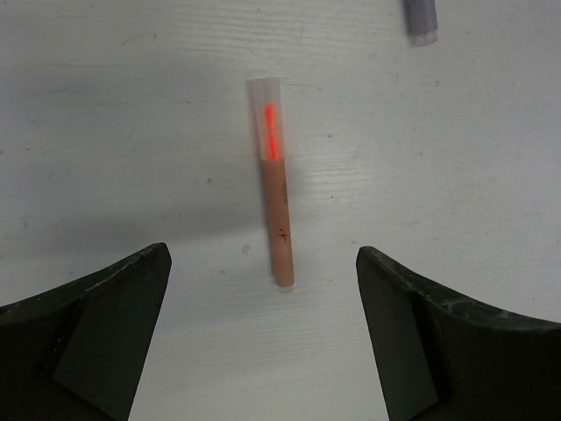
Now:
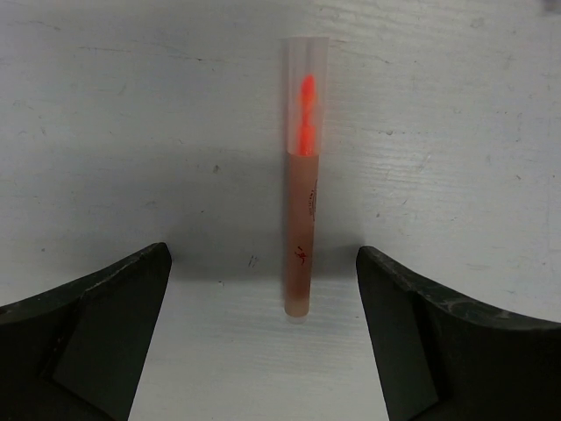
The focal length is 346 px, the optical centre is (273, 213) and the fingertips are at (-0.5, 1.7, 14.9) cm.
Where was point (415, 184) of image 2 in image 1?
[354, 170]
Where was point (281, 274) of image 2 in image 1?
[269, 256]
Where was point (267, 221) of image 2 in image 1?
[251, 215]
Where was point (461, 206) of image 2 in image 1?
[388, 180]
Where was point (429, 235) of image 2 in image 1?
[371, 205]
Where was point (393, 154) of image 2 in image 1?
[334, 151]
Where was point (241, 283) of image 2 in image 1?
[238, 269]
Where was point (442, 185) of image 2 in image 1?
[372, 167]
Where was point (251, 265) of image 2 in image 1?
[244, 253]
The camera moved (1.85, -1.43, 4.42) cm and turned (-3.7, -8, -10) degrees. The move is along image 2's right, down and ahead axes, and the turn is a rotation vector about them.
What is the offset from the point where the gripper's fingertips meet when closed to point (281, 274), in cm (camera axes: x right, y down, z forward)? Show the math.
In image 1: (269, 256)
Lens distortion: small
Corrected for the turn = (269, 256) rotated by (3.7, 8, 10) degrees = (312, 237)
Parallax in y = 237 - 274 = -37 px
Pixels from centre = 237 - 213 = 24 px
Depth = (focal length * move down - pixels from centre * move ahead) / parallax = (346 * (-1.43) - 24 * 4.42) / (-37) = (-494.78 - 106.08) / (-37) = -600.86 / (-37) = 16.2 cm
Right of the camera = (x - centre x) * depth / focal length = (281 - 273) * 16.2 / 346 = 0.4 cm
Down from the camera = (y - centre y) * depth / focal length = (274 - 213) * 16.2 / 346 = 2.9 cm
Offset = (right, down, depth) - fingertips = (0.4, 2.9, 16.2) - (-0.5, 1.7, 14.9) = (0.9, 1.2, 1.3) cm
If I closed now, would that point be between the fingertips? maybe
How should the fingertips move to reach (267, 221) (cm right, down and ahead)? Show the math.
In image 1: (251, 215)
Lens distortion: small
Corrected for the turn = (251, 215) rotated by (3.7, 8, 10) degrees = (301, 193)
Parallax in x = 301 - 267 = 34 px
Pixels from centre = 301 - 273 = 28 px
Depth = (focal length * move right - pixels from centre * move ahead) / parallax = (346 * 1.85 - 28 * 4.42) / 34 = (640.1 - 123.76) / 34 = 516.34 / 34 = 15.2 cm
Right of the camera = (x - centre x) * depth / focal length = (267 - 273) * 15.2 / 346 = -0.3 cm
Down from the camera = (y - centre y) * depth / focal length = (221 - 213) * 15.2 / 346 = 0.4 cm
Offset = (right, down, depth) - fingertips = (-0.3, 0.4, 15.2) - (-0.5, 1.7, 14.9) = (0.2, -1.3, 0.3) cm
If I closed now, would that point be between the fingertips? maybe
